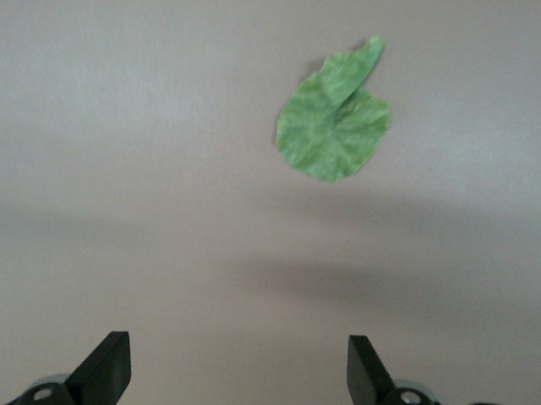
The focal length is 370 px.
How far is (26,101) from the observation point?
0.374m

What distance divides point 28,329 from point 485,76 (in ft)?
1.879

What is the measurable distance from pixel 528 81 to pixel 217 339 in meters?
0.436

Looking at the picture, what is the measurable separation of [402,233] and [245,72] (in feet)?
0.794

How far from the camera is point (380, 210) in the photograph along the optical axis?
16.01 inches

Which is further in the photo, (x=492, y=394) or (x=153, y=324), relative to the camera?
(x=492, y=394)

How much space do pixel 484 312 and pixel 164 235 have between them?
37.8cm

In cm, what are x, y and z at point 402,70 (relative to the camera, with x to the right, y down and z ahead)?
(13.5, -13.5, 38.4)

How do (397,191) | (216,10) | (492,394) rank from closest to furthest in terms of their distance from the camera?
(216,10), (397,191), (492,394)

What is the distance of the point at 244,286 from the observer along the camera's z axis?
1.363 feet

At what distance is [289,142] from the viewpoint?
39.0 cm

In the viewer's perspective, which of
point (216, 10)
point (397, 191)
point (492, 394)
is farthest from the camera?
point (492, 394)

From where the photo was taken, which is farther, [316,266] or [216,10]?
[316,266]

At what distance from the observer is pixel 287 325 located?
0.425m

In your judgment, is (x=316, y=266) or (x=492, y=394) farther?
(x=492, y=394)

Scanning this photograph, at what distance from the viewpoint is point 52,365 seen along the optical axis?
0.423 m

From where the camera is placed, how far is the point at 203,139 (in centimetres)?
38.7

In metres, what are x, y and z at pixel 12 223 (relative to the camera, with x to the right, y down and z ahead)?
(-0.281, 0.023, 0.394)

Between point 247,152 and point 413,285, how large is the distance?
0.240 m

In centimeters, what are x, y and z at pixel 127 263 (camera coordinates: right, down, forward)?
(-15.9, 6.8, 40.6)

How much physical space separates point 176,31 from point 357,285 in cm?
33.1

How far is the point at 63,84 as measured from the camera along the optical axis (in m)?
0.373

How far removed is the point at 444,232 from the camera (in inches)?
16.27
